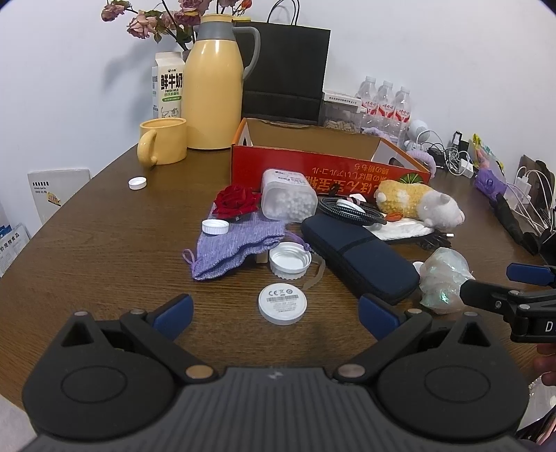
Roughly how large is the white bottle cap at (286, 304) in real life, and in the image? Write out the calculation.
True size ≈ 4.0 cm
Endpoints: (258, 304), (306, 304)
Size in the image = 306 - 258 = 48 px
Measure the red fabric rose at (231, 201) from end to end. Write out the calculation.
True size ≈ 5.4 cm
Endpoints: (216, 206), (259, 193)
Size in the image = sqrt((259 - 216)^2 + (206 - 193)^2) = 45 px
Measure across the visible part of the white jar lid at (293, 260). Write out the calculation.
True size ≈ 4.0 cm
Endpoints: (269, 260), (311, 260)
Size in the image = 311 - 269 = 42 px
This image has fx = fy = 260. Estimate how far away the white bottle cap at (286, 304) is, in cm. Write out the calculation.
Depth = focal length * true size / size in the image = 260 * 4.0 / 48 = 21.7 cm
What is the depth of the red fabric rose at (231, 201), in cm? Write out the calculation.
Depth = focal length * true size / size in the image = 260 * 5.4 / 45 = 31.2 cm
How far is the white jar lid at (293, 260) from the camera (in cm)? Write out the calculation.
Depth = focal length * true size / size in the image = 260 * 4.0 / 42 = 24.8 cm
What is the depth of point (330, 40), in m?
0.611
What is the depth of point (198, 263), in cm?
23.5
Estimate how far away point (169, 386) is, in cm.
5.1
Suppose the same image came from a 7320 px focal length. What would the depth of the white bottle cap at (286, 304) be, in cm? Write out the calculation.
Depth = focal length * true size / size in the image = 7320 * 4.0 / 48 = 610.0 cm
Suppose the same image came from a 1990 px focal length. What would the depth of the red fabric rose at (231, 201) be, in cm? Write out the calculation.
Depth = focal length * true size / size in the image = 1990 * 5.4 / 45 = 238.8 cm
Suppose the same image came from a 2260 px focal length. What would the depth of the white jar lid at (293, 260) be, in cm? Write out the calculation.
Depth = focal length * true size / size in the image = 2260 * 4.0 / 42 = 215.2 cm
